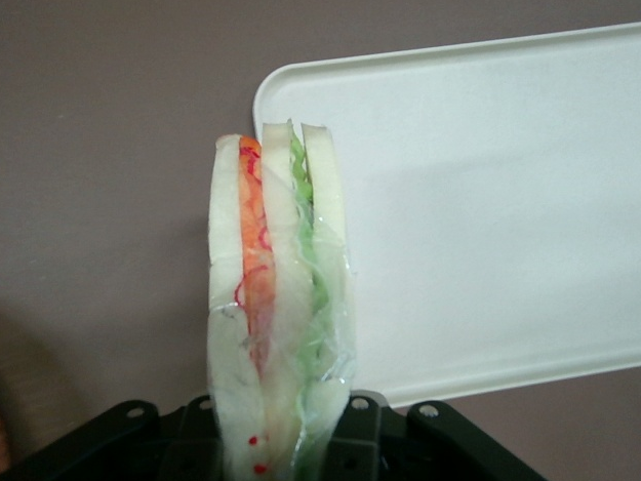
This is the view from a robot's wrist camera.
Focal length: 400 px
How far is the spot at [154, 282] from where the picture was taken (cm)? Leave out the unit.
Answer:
30.3
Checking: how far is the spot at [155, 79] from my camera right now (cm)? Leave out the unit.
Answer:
29.9
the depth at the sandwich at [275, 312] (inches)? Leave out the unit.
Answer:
4.4
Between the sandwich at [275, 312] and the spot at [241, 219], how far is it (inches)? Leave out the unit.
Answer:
1.3
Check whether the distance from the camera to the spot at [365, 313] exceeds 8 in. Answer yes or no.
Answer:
Yes
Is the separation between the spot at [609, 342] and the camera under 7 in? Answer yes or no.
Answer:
No
